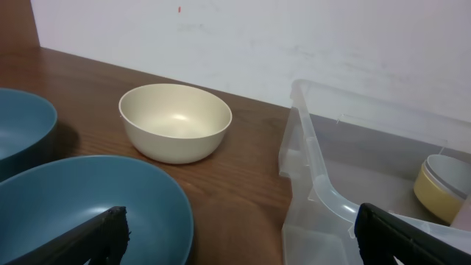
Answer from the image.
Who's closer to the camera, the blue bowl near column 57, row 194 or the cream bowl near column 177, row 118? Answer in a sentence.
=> Between the blue bowl near column 57, row 194 and the cream bowl near column 177, row 118, the one that comes first in depth is the blue bowl.
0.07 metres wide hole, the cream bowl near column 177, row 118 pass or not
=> No.
